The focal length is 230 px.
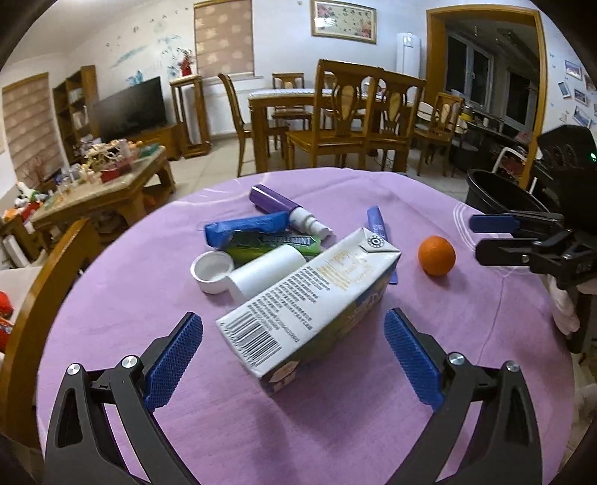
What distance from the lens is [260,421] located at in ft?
0.345

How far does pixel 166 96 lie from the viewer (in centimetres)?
229.0

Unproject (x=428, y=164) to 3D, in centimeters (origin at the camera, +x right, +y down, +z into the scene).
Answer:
(174.6, -108.8, 242.4)

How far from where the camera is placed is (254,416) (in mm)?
107

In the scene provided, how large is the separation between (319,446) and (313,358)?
5.6 centimetres

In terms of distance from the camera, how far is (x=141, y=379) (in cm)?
6.0

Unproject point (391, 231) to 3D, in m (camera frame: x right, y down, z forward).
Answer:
(0.107, -0.020, 0.233)

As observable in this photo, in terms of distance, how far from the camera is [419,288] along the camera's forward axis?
0.573 feet

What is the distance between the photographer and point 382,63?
2416mm

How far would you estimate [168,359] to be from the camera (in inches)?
2.95

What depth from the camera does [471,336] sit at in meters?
0.133

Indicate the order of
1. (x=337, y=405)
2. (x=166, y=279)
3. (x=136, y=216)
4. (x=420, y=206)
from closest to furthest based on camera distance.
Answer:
(x=337, y=405) → (x=166, y=279) → (x=420, y=206) → (x=136, y=216)

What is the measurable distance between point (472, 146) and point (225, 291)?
3.206 meters

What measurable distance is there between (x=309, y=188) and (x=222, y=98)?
327.0cm

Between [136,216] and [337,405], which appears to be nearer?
[337,405]

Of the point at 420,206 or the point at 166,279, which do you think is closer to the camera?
the point at 166,279

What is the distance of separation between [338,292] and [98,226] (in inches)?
80.36

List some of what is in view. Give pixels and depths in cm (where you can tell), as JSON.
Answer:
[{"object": "blue wrapper", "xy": [246, 228], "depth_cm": 19.4}, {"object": "milk box", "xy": [310, 299], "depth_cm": 11.8}, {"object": "purple spray bottle", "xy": [272, 198], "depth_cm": 24.7}, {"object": "green gum pack", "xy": [276, 244]}, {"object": "white cap", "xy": [212, 271], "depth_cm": 18.6}, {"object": "white tube", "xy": [265, 272], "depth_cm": 15.3}]
